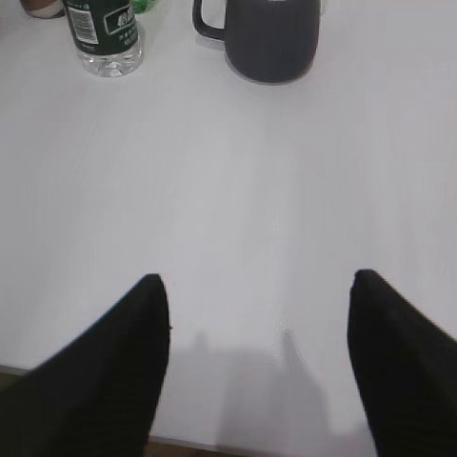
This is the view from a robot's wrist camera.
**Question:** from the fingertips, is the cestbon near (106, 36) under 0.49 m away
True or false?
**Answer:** True.

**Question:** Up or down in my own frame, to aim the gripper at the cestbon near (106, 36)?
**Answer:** Up.

